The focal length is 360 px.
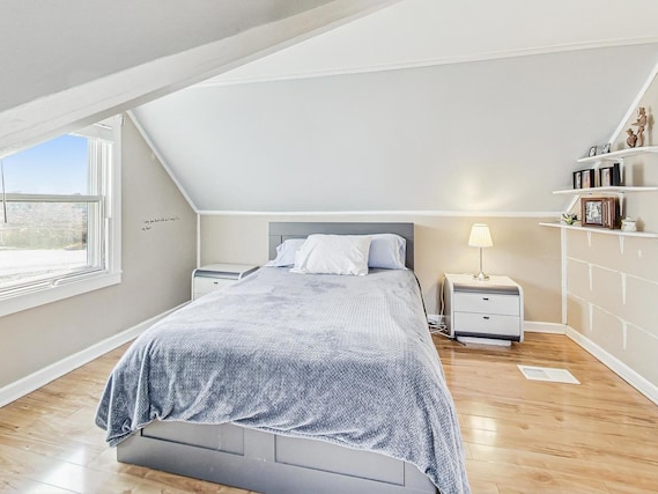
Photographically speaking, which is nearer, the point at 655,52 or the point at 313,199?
the point at 655,52

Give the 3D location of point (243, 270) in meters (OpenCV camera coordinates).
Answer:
(-0.93, 0.25, 3.92)

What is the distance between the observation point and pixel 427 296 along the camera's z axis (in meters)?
3.80

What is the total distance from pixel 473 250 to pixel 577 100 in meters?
1.53

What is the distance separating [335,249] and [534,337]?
2.03m

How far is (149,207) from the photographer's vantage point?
11.5ft

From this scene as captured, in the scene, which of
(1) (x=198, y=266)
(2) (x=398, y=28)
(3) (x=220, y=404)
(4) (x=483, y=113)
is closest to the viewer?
(3) (x=220, y=404)

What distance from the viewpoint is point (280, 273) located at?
3173 mm

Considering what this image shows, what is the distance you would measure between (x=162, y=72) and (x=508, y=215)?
3.65 metres

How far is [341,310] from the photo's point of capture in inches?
82.2

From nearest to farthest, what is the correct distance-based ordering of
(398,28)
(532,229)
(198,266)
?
(398,28), (532,229), (198,266)

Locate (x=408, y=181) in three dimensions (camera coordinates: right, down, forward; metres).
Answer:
(0.75, -0.62, 3.47)

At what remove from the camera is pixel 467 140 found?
306 centimetres

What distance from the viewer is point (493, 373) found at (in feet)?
8.90

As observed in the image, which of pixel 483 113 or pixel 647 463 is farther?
pixel 483 113

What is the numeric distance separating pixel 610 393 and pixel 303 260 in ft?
7.88

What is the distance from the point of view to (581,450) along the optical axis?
1861 mm

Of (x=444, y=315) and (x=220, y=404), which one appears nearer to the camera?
(x=220, y=404)

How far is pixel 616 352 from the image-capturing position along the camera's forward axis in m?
2.74

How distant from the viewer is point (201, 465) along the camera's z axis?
5.33ft

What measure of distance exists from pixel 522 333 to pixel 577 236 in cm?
103

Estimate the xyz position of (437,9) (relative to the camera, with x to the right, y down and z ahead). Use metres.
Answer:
(0.54, -1.19, 1.85)

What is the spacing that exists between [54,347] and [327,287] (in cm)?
202
